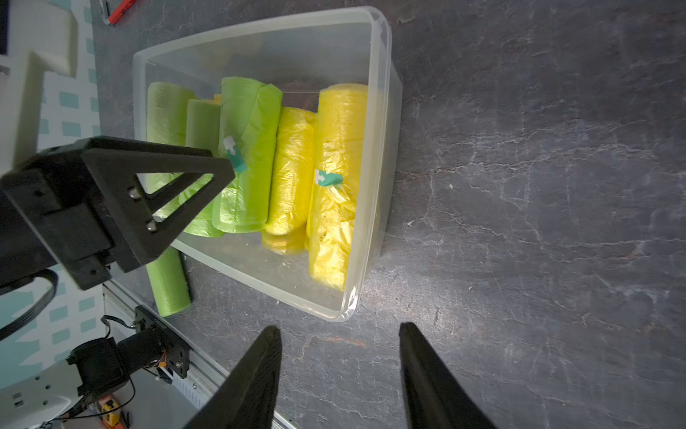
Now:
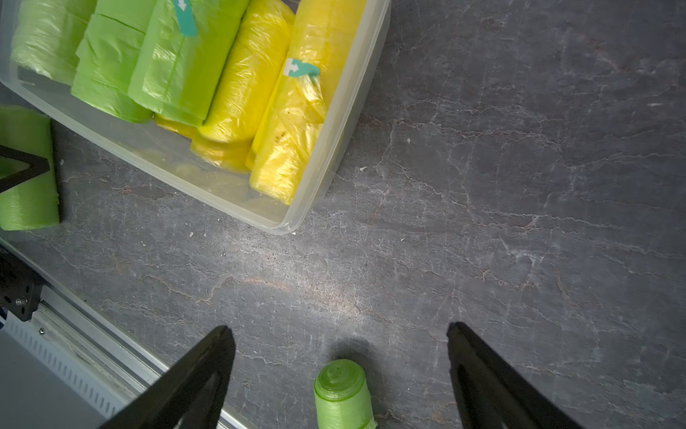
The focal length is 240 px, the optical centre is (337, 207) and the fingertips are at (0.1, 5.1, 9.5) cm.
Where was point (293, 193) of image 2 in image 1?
[345, 282]
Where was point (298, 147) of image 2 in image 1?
[339, 242]
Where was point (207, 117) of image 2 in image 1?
[268, 218]
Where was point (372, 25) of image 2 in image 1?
[377, 119]
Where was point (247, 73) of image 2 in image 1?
[289, 175]
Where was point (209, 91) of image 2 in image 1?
[265, 198]
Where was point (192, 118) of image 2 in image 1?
[256, 226]
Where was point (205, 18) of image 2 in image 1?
[250, 152]
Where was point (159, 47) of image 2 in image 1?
[224, 188]
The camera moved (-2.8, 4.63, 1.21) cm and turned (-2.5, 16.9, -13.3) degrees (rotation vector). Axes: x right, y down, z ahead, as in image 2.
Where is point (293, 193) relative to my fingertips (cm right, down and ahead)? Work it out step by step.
In image 1: (345, 282)
Lens distortion: small, but non-square pixels can throw off triangulation
Estimated depth ≈ 16.1 cm
Right of the camera = (x − centre x) × depth / focal length = (293 − 337) × 16.1 / 240 = -3.0 cm
Down from the camera = (y − centre y) × depth / focal length = (193 − 207) × 16.1 / 240 = -0.9 cm
From the fingertips = (right, down, depth) − fingertips = (-3.0, -0.9, 16.1) − (0.1, 5.1, 9.5) = (-3.1, -6.0, 6.6) cm
Between the fingers? no
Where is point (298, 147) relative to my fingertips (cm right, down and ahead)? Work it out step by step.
In image 1: (339, 242)
Lens distortion: small, but non-square pixels can throw off triangulation
Estimated depth ≈ 15.4 cm
Right of the camera ≈ -2.5 cm
Down from the camera ≈ -3.6 cm
From the fingertips = (right, down, depth) − fingertips = (-2.5, -3.6, 15.4) − (0.1, 5.1, 9.5) = (-2.6, -8.7, 5.9) cm
Between the fingers? no
